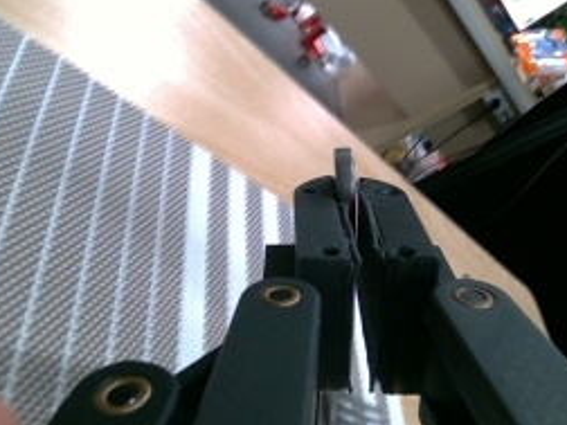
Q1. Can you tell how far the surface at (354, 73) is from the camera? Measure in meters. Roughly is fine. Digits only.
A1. 2.3

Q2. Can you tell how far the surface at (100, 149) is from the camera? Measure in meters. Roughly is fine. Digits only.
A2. 0.2

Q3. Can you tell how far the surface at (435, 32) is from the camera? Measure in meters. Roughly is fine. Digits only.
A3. 1.6

